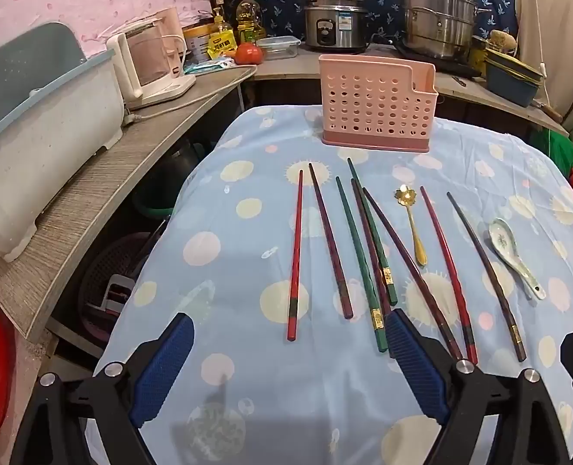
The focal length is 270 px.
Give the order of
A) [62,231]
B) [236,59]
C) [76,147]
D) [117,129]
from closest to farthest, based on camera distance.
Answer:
[62,231] < [76,147] < [117,129] < [236,59]

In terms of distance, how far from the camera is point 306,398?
0.181 m

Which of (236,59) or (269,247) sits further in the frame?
(236,59)

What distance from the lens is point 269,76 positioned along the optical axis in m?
0.667

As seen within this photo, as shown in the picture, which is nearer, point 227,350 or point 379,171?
point 227,350

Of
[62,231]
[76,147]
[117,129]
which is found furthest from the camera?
[117,129]

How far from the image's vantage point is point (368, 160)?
380 mm

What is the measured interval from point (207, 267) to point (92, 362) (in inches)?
11.76

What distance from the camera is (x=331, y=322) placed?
0.227 meters

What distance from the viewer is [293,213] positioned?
32.2 cm

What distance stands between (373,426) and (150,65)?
86.0cm

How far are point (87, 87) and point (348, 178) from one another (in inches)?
17.27

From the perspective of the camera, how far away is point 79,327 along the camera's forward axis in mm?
431

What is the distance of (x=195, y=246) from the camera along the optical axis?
0.987 ft

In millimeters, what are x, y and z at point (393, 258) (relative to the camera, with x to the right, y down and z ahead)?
(112, 27, 263)

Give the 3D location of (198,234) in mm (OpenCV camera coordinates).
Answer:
(-108, 2, 313)

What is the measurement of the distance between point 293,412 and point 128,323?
19.0cm

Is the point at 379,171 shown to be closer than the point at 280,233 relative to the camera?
No

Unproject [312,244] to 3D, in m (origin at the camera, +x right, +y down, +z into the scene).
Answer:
(0.028, 0.013, 0.287)

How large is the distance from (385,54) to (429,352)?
110.1cm

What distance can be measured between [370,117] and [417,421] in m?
0.395

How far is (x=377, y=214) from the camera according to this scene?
307 millimetres

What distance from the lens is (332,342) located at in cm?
21.3
